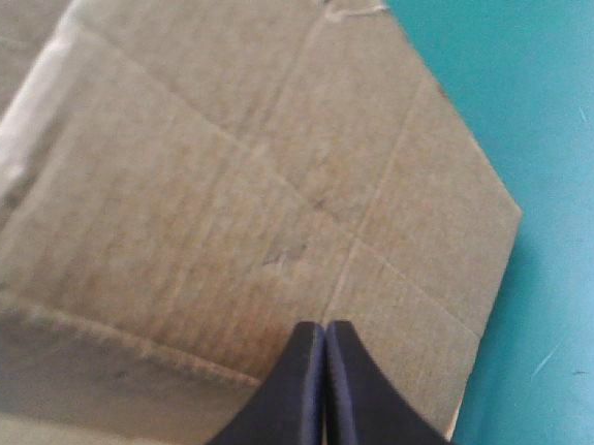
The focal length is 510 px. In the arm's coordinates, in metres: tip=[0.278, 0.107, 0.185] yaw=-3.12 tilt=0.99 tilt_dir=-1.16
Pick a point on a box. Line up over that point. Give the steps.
Box: at (244, 207)
Going straight down, the gripper lands at: (459, 427)
Gap right in the image ≈ 0.000 m
Gap up in the image ≈ 0.025 m
Image right, in the arm's axes = (cos(yaw), sin(yaw)) = (cos(-3.12), sin(-3.12)) = (-1.000, -0.022)
Image up, in the arm's axes = (-sin(yaw), cos(yaw)) = (0.022, -1.000)
Move = gap right × image right + gap up × image up = 0.000 × (-1.000, -0.022) + 0.025 × (0.022, -1.000) = (0.001, -0.025) m
Goal = tip + move = (0.278, 0.107) + (0.001, -0.025) = (0.279, 0.082) m
Distance to move = √(0.001² + (-0.025)²) = 0.025 m
Lined up before moving (within 0.02 m)? 0.025 ≥ 0.02, so no
